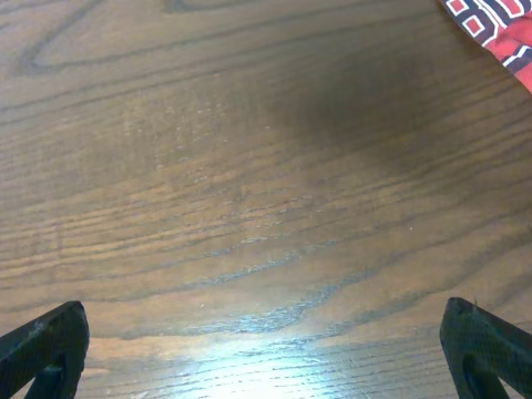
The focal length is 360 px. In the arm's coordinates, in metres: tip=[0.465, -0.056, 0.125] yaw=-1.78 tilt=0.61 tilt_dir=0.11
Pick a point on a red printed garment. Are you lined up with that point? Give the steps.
Red printed garment: pixel (520, 28)
Where the gripper would land if it went straight down: (308, 285)
Error right in the image ≈ 0.120 m
Error up in the image ≈ 0.144 m
Image right, in the arm's axes = (cos(yaw), sin(yaw)) = (cos(-1.78), sin(-1.78)) = (-0.208, -0.978)
Image up, in the arm's axes = (-sin(yaw), cos(yaw)) = (0.978, -0.208)
Move = error right × image right + error up × image up = 0.120 × (-0.208, -0.978) + 0.144 × (0.978, -0.208) = (0.116, -0.147) m
Goal = tip + move = (0.465, -0.056) + (0.116, -0.147) = (0.581, -0.203) m
Distance to move = √(0.116² + (-0.147)²) = 0.187 m
Lined up (within 0.02 m)? 0.187 ≥ 0.02, so no
